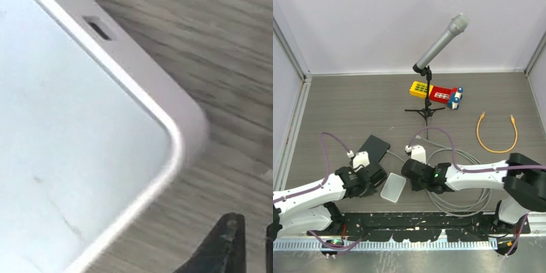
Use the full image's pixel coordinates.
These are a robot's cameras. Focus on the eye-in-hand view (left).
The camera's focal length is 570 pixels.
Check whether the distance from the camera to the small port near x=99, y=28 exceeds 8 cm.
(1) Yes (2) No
1
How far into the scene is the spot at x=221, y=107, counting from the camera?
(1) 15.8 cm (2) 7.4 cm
1
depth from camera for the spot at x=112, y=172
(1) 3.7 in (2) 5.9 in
2
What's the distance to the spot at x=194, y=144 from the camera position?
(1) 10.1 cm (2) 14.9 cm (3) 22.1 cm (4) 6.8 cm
2
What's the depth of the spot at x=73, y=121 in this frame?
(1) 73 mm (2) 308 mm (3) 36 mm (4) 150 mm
4
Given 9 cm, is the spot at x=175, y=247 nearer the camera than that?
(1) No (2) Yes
1
